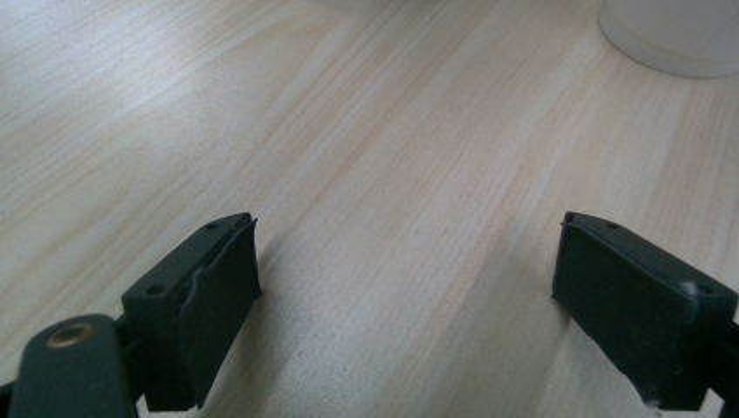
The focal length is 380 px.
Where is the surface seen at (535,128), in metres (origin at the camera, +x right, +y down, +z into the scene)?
(0.058, -0.029, 0.133)

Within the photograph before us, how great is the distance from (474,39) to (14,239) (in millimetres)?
175

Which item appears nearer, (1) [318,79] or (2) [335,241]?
(2) [335,241]

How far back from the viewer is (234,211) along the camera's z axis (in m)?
0.119

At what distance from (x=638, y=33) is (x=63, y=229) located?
8.21 inches

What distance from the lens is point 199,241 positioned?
0.076m

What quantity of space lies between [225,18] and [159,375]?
15.0 centimetres

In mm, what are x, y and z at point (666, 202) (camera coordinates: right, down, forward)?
(93, -2, 118)

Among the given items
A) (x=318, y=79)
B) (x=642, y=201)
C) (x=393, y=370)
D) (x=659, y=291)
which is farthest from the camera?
(x=318, y=79)

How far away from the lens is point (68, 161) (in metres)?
0.126

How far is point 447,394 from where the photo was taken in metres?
0.094

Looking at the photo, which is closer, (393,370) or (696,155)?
(393,370)

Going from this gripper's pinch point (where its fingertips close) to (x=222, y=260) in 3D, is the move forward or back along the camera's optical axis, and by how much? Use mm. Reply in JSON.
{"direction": "back", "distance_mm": 39}

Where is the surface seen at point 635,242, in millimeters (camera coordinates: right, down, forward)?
(52, 7, 74)

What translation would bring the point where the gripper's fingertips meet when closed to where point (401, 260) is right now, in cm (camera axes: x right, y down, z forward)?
(0.0, 0.7, -0.4)

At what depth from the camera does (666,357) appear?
0.206 ft

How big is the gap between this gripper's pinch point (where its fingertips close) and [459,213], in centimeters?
1.9

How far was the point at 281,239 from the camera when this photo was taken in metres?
0.114

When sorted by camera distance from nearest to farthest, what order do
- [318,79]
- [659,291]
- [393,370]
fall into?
[659,291]
[393,370]
[318,79]

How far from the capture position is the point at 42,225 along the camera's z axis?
0.115 meters

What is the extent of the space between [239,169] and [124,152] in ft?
0.135

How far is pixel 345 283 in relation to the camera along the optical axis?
0.350 ft

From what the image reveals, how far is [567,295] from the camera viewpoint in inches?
3.77

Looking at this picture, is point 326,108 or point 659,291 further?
point 326,108

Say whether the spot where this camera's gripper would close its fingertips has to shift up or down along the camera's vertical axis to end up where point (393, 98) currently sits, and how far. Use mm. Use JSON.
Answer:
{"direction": "up", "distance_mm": 48}

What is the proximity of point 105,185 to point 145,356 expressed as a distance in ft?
0.278
